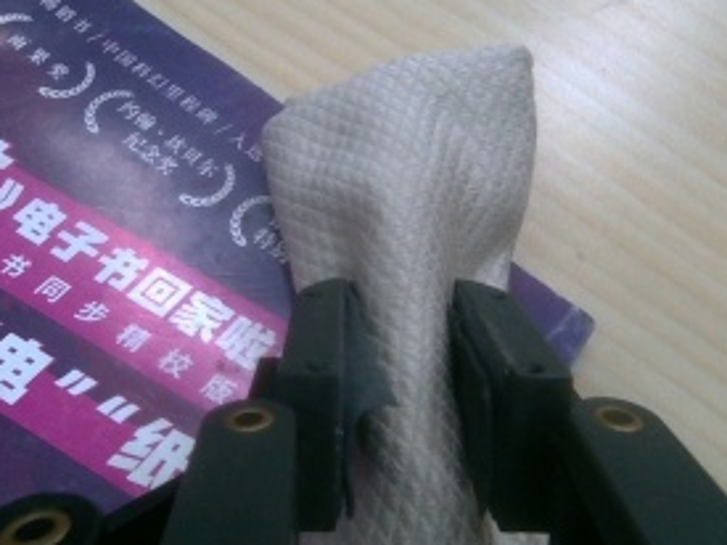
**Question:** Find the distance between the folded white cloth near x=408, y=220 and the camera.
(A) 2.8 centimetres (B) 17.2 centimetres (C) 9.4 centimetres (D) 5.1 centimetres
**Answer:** C

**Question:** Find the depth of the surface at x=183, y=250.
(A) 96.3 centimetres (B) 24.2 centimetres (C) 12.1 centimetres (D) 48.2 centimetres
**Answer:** C

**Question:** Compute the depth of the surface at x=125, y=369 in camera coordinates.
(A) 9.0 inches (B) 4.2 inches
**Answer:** B

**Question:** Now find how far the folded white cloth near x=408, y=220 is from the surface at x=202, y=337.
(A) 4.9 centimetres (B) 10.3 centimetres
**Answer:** A

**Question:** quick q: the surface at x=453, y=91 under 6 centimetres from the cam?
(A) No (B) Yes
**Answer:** A

